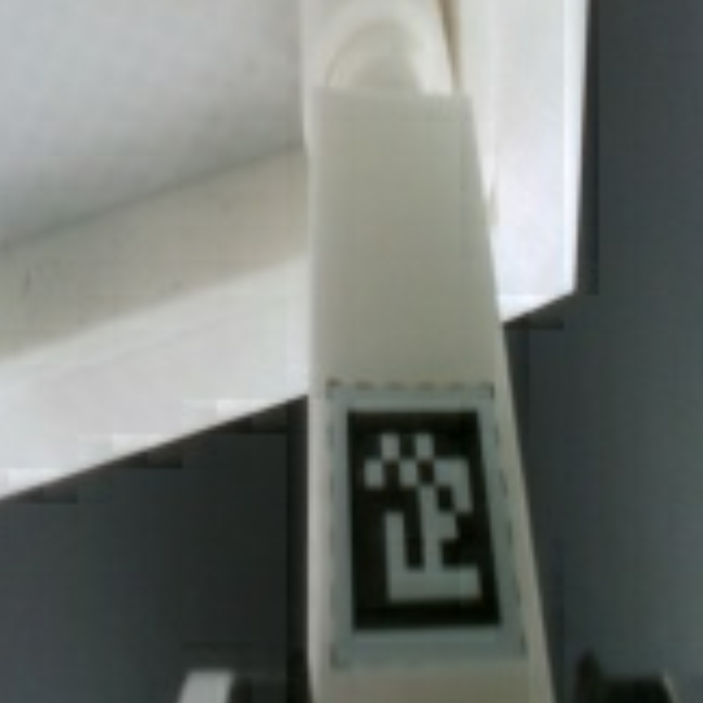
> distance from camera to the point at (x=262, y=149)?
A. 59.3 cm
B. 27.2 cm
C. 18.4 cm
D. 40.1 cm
C
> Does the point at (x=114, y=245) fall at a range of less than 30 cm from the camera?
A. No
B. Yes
B
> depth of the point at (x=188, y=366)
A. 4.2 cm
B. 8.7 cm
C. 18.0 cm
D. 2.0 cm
C
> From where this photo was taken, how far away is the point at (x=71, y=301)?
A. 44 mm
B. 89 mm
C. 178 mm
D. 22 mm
C
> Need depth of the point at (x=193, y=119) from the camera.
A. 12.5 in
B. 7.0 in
B
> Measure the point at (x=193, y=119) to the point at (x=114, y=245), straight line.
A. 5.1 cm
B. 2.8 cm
B
